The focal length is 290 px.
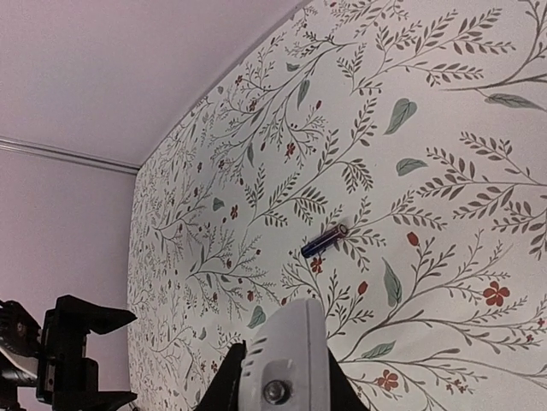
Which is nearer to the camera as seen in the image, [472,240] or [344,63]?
[472,240]

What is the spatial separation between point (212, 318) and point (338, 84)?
30.4 centimetres

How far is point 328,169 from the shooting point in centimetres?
23.6

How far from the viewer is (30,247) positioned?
0.638m

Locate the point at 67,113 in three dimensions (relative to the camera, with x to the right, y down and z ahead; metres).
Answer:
(-0.500, -0.219, 0.560)

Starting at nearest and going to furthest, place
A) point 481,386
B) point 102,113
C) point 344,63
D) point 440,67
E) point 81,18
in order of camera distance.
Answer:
point 481,386 → point 440,67 → point 344,63 → point 81,18 → point 102,113

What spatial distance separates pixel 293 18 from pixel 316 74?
0.384 ft

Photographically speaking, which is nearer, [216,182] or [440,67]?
[440,67]

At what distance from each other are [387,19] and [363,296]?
0.226 m

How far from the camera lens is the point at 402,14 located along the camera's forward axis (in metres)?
0.191

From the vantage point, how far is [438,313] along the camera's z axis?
0.147 m

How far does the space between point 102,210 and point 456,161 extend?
0.928 m

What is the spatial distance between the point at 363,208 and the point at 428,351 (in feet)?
0.356

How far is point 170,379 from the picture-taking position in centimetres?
43.9

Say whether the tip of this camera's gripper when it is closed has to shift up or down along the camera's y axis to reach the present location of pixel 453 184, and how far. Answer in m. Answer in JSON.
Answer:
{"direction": "up", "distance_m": 0.065}

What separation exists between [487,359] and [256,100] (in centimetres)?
34.2

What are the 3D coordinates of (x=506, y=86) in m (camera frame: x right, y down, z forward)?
(0.140, -0.071, 0.128)

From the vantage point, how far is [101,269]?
77.1 cm

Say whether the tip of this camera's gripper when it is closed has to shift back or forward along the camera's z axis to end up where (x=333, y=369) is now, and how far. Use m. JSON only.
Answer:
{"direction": "back", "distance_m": 0.021}

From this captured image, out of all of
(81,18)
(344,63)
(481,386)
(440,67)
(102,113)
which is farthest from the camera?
(102,113)

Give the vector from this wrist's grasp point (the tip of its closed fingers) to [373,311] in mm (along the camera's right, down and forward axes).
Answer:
(66, 20, 90)

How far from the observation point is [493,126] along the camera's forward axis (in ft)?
0.443

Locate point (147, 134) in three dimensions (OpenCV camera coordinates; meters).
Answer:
(-0.329, -0.179, 0.691)

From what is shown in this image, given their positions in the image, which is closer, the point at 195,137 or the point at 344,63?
the point at 344,63

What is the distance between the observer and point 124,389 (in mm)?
717

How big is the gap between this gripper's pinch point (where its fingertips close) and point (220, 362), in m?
0.276

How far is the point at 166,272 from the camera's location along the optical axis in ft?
1.646
